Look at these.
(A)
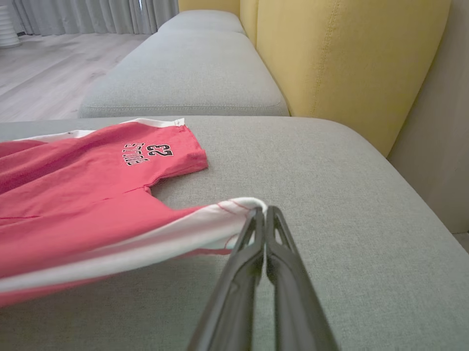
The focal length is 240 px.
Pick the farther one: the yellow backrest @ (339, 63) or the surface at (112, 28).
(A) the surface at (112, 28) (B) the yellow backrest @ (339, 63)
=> (A)
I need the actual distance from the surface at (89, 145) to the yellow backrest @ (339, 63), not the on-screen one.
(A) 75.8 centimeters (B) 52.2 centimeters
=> (B)
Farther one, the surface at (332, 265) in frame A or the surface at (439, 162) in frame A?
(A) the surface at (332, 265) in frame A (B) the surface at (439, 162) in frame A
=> (B)
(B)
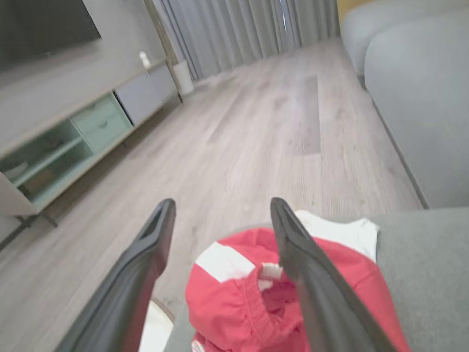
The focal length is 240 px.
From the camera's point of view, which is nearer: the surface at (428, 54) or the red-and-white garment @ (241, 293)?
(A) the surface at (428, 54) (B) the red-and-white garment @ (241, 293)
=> (B)
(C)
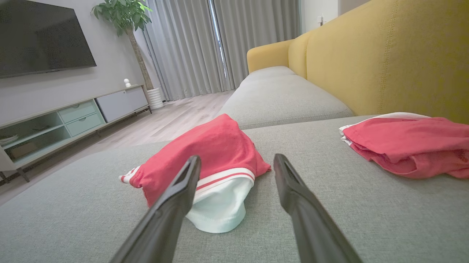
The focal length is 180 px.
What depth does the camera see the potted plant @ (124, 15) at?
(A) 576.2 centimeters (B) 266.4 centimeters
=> (B)
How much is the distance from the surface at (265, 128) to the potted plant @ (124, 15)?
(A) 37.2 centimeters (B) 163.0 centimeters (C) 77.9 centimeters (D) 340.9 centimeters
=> (D)
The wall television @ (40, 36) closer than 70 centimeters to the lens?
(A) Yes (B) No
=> (B)
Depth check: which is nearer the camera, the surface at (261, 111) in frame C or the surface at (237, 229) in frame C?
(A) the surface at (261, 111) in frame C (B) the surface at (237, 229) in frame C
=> (B)
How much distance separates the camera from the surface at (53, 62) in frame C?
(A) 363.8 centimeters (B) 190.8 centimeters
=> (B)
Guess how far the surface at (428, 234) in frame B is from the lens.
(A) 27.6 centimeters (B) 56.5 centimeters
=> (A)
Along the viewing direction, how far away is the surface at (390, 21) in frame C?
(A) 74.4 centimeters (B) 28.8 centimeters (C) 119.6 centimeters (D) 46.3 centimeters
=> (D)
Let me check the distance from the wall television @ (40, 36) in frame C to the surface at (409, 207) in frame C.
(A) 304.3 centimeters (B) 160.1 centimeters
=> (A)
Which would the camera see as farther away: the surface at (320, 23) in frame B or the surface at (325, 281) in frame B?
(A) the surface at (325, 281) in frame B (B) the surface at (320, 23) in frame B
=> (B)
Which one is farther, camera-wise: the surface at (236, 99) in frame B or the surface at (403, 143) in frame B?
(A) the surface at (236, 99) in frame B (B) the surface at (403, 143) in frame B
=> (A)
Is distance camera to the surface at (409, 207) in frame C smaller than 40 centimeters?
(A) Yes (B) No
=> (A)
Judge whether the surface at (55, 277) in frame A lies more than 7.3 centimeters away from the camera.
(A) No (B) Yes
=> (B)
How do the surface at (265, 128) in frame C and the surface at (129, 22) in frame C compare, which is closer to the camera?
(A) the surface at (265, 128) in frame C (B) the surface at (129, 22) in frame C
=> (A)
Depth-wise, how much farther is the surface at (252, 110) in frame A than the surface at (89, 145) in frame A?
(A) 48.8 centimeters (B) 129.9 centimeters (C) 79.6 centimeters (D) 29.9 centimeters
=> (D)
